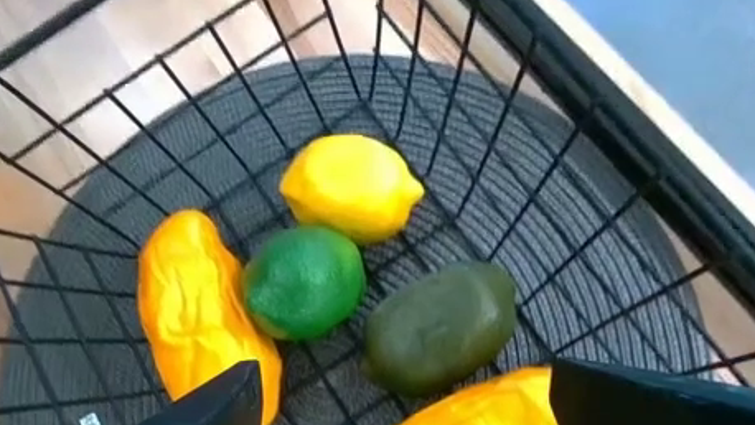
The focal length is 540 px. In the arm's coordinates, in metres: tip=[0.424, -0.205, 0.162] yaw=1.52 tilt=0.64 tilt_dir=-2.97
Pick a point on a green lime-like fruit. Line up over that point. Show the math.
Green lime-like fruit: pixel (304, 274)
Where the gripper would land: (433, 407)
Error right in the image ≈ -0.056 m
Error up in the image ≈ 0.058 m
Image right, in the arm's axes = (cos(yaw), sin(yaw)) = (cos(1.52), sin(1.52)) = (0.051, 0.999)
Image up, in the arm's axes = (-sin(yaw), cos(yaw)) = (-0.999, 0.051)
Move = error right × image right + error up × image up = -0.056 × (0.051, 0.999) + 0.058 × (-0.999, 0.051) = (-0.061, -0.053) m
Target = tip + move = (0.424, -0.205) + (-0.061, -0.053) = (0.363, -0.258) m
Distance to move = √((-0.061)² + (-0.053)²) = 0.081 m
Lined up already (within 0.02 m)? 0.081 ≥ 0.02, so no
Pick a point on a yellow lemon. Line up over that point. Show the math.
Yellow lemon: pixel (351, 190)
Where the gripper would land: (433, 407)
Error right in the image ≈ -0.034 m
Error up in the image ≈ 0.098 m
Image right, in the arm's axes = (cos(yaw), sin(yaw)) = (cos(1.52), sin(1.52)) = (0.051, 0.999)
Image up, in the arm's axes = (-sin(yaw), cos(yaw)) = (-0.999, 0.051)
Move = error right × image right + error up × image up = -0.034 × (0.051, 0.999) + 0.098 × (-0.999, 0.051) = (-0.100, -0.029) m
Target = tip + move = (0.424, -0.205) + (-0.100, -0.029) = (0.324, -0.234) m
Distance to move = √((-0.100)² + (-0.029)²) = 0.104 m
Lined up already (within 0.02 m)? 0.104 ≥ 0.02, so no
